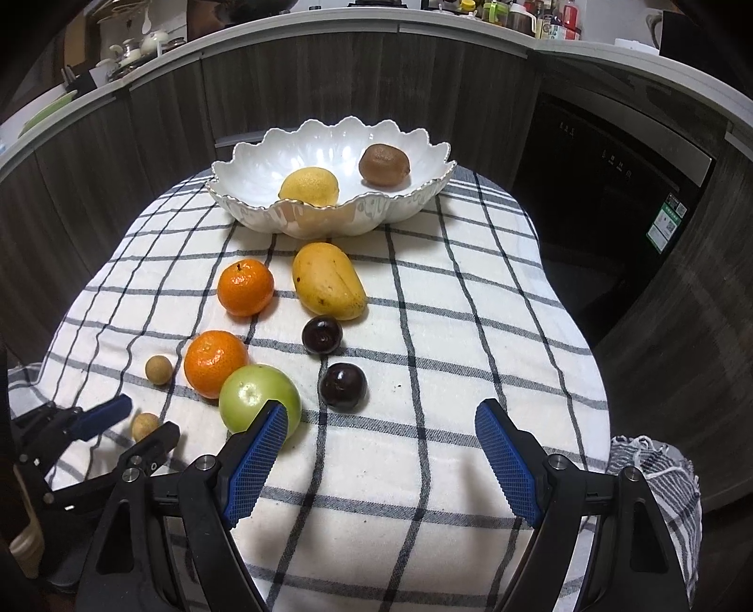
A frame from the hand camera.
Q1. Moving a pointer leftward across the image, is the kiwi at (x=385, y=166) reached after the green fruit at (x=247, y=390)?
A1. no

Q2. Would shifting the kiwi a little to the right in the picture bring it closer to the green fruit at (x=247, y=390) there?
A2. no

